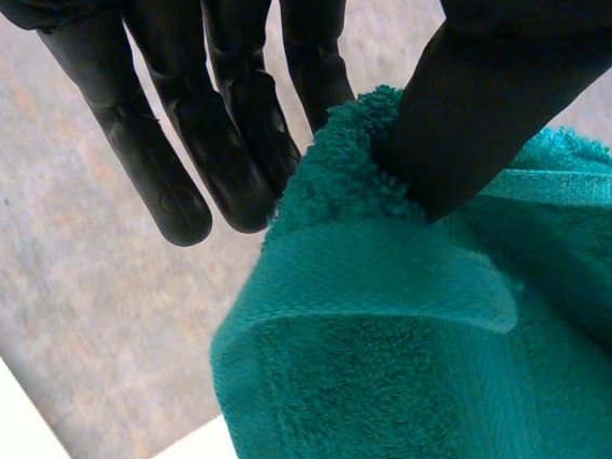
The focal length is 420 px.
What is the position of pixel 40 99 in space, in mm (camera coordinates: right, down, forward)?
(-402, -197, 624)

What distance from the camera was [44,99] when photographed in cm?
62.5

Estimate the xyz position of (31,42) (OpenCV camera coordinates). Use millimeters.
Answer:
(-411, -280, 617)

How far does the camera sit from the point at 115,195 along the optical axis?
2.148 ft

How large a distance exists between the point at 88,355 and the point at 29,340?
0.09m

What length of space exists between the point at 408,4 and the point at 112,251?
66.4cm

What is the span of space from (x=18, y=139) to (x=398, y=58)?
63.5cm

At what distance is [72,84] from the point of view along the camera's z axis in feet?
2.08

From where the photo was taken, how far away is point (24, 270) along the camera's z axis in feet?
2.06

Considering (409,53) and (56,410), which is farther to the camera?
(409,53)

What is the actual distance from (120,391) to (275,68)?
592 millimetres

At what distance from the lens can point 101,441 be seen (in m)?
0.67

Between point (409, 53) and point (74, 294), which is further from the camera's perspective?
point (409, 53)

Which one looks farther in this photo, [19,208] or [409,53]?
[409,53]

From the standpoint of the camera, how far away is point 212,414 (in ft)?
2.32

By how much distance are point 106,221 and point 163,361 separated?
24.7 cm

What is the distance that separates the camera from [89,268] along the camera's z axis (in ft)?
2.13

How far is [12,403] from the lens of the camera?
1.925 feet

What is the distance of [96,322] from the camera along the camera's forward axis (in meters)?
0.66

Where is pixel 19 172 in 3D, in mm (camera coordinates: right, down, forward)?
(-433, -87, 622)

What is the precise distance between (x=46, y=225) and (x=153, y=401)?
331 mm
